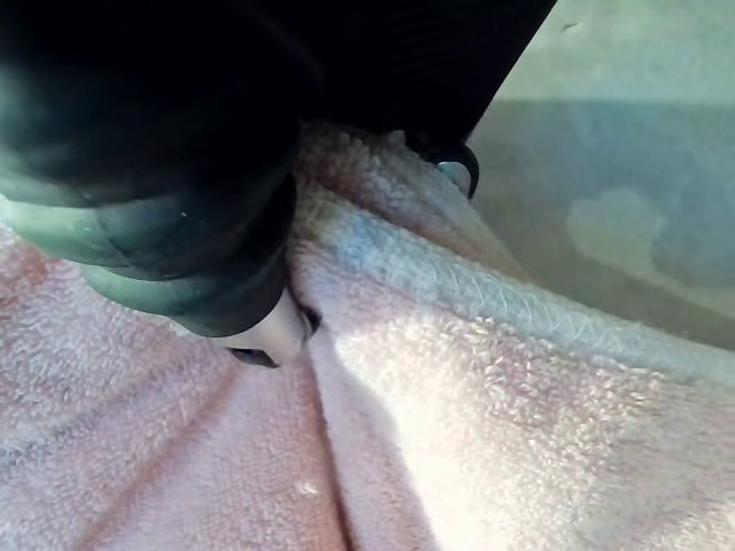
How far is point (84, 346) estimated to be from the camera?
0.273ft

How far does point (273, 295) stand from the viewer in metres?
0.07

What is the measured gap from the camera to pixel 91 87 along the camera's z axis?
38 millimetres

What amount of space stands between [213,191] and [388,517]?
99 millimetres

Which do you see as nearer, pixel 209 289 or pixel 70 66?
pixel 70 66

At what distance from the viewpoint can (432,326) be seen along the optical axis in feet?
0.25

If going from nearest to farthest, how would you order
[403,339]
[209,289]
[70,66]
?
[70,66], [209,289], [403,339]

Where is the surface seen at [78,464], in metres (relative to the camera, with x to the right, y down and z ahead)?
(-0.073, 0.046, 0.089)

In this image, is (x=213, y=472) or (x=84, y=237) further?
(x=213, y=472)

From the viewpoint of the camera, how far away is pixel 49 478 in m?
0.09

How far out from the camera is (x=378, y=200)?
76mm

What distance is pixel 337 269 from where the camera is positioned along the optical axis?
0.07 m

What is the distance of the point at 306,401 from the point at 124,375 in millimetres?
47

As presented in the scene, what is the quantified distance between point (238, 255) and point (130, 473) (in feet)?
0.25

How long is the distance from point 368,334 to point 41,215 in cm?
6.2

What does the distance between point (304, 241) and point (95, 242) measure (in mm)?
36

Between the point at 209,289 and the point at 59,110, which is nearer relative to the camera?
the point at 59,110

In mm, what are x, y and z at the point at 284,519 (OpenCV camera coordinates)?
(-22, 68, 102)

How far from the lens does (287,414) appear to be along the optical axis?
0.10 metres

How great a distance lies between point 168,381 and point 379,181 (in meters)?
0.07

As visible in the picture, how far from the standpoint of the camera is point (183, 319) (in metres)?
0.06

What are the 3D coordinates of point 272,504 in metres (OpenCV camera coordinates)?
(-0.025, 0.063, 0.101)

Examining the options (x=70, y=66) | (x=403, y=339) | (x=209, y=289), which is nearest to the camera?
(x=70, y=66)
